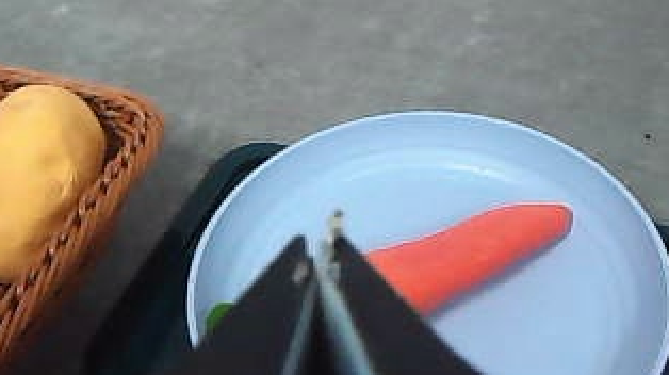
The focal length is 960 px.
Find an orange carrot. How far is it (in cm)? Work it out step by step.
Pixel: (435, 269)
Endpoints: (464, 221), (484, 279)
Apparent size = √((484 − 464)² + (279 − 221)²) = 61 px
True size ≈ 2.6 cm
Distance from the camera = focal length × true size / apparent size = 960 × 2.6 / 61 = 40.9 cm
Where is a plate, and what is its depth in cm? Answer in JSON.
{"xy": [572, 329], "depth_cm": 40.0}
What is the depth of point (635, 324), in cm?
38.8
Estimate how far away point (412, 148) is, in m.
0.475
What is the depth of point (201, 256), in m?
0.419
